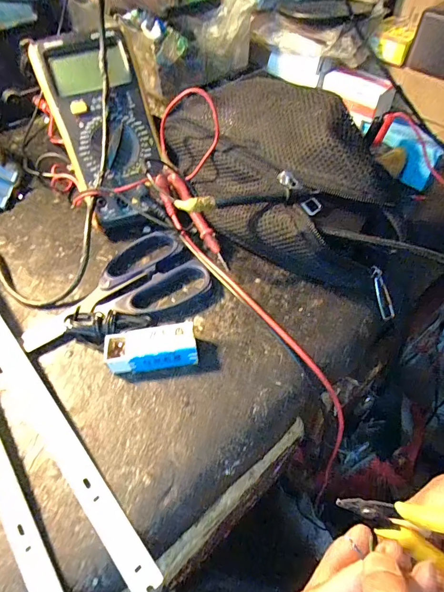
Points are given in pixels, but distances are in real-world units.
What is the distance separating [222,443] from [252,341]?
0.246ft

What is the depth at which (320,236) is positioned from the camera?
0.771ft

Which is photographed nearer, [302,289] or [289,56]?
[302,289]

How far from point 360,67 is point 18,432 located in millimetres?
458

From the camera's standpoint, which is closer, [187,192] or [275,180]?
[275,180]

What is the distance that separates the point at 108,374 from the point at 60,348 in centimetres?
4.5

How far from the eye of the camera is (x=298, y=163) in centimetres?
27.4

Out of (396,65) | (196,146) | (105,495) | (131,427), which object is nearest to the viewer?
(105,495)

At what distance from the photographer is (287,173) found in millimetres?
272

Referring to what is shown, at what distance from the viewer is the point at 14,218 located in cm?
35.8

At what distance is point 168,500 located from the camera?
20.3 cm

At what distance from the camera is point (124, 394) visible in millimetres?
239

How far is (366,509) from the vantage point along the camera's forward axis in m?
0.225

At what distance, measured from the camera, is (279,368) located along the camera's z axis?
9.76 inches

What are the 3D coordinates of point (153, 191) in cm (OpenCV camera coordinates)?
(-6.2, -9.4, 32.1)

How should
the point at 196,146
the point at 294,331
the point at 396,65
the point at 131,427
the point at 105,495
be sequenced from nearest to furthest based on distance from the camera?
the point at 105,495 → the point at 131,427 → the point at 294,331 → the point at 196,146 → the point at 396,65

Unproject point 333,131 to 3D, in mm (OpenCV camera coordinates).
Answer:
(79, -116, 252)

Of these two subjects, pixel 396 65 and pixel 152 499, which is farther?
pixel 396 65

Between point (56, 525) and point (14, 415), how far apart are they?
0.074 m

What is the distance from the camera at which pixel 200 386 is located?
0.241m

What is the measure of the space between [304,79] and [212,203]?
0.274 m

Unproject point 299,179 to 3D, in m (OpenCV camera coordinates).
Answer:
(0.059, -0.089, 0.271)

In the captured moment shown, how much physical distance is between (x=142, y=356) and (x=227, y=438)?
75 mm
